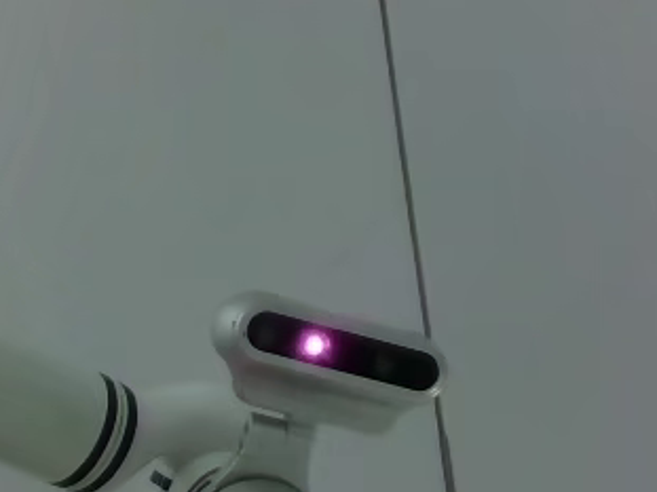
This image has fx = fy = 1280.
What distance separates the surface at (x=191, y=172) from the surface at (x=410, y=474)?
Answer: 22.5 cm
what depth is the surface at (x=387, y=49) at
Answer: 77.4 cm
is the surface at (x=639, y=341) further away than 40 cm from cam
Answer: Yes
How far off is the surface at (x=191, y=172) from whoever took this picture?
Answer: 75.8 cm
